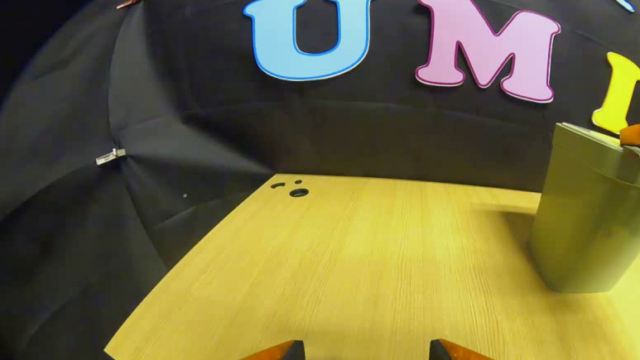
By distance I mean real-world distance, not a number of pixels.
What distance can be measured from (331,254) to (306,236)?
84 mm

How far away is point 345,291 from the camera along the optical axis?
1.224 feet

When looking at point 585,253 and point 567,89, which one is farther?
point 567,89

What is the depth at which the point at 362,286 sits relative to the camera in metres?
0.379

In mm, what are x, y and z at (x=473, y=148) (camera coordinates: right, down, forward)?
(397, -112, 615)

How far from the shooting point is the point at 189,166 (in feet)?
2.534

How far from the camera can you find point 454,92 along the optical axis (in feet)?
1.814

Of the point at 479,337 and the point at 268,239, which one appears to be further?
the point at 268,239

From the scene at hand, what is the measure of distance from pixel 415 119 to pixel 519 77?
304mm

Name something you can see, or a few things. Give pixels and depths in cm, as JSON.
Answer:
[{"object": "desk", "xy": [370, 270], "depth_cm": 41.6}]

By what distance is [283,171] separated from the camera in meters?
0.827

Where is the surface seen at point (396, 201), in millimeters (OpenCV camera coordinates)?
(192, 59, 648)

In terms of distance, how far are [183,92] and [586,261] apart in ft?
3.453

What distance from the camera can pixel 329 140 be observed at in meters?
0.722

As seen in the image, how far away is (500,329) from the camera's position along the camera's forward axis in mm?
245

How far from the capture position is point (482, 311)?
0.286 metres

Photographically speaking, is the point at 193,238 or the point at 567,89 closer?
the point at 567,89

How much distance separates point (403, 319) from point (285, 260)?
0.246 m
